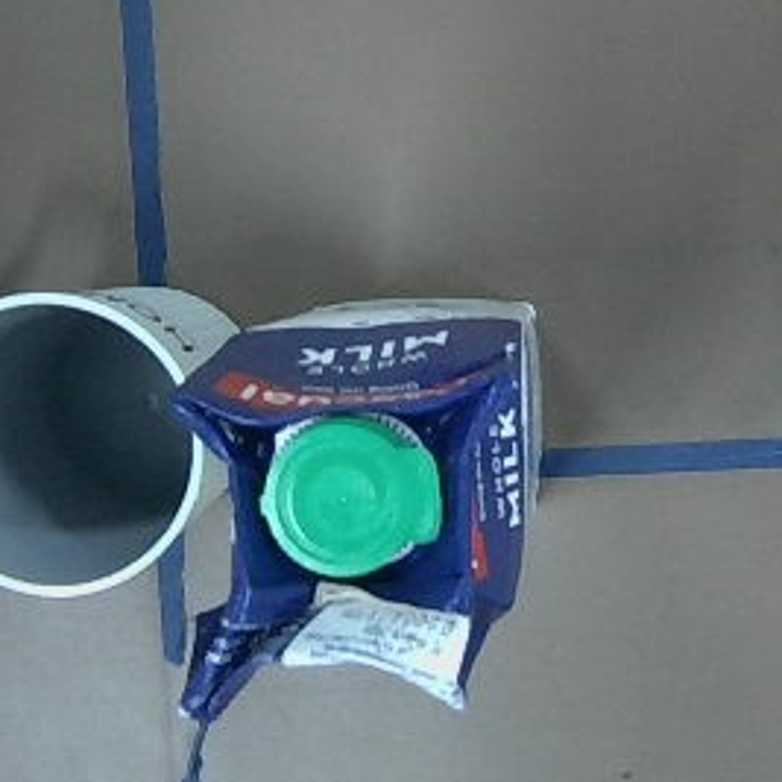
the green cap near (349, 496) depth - 26 centimeters.
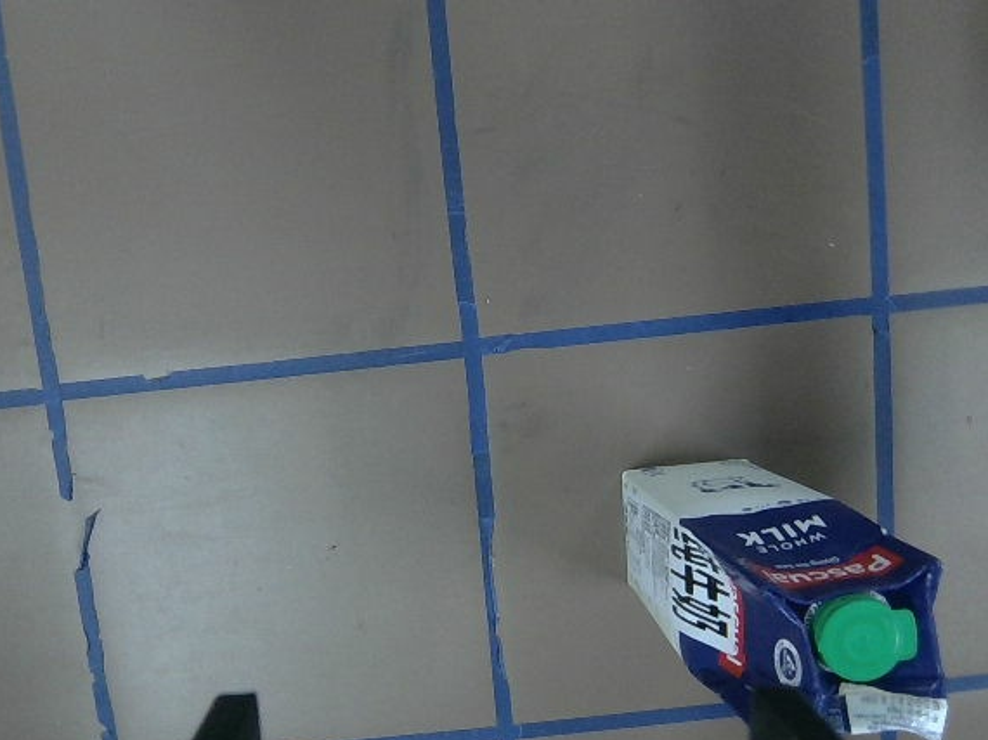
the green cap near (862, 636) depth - 29 centimeters.
